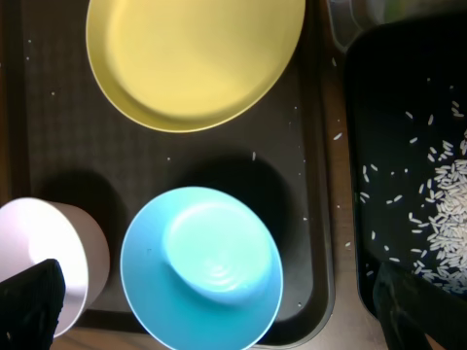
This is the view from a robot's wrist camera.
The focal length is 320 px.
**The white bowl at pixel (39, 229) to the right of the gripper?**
No

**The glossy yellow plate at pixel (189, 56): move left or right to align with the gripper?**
Right

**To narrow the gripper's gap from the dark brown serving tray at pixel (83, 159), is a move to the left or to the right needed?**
Left

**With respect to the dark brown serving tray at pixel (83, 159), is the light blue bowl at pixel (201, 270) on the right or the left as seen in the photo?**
Right

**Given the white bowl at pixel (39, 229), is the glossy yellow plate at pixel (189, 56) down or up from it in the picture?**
Up

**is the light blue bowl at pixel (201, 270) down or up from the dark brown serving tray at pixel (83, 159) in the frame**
Down

